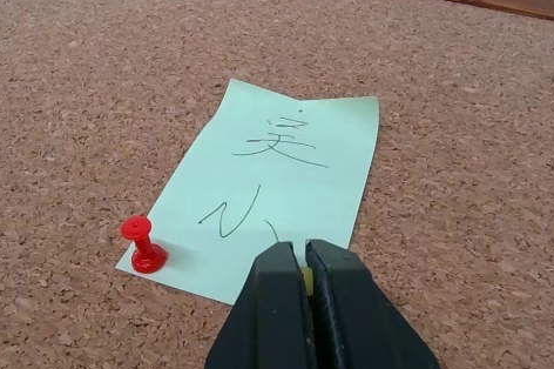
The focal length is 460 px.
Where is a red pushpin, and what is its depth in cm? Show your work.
Location: (146, 245)
Endpoints: (129, 218), (155, 270)
Span in pixels = √((155 − 129)² + (270 − 218)²) = 58 px
Real span ≈ 1.4 cm
Distance from the camera = focal length × real span ÷ span in pixels = 460 × 1.4 ÷ 58 = 11.1 cm
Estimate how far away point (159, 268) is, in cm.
11.0
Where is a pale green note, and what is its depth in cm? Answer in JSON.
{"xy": [271, 187], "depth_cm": 12.6}
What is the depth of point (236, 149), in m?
0.14
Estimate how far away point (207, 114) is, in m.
0.15
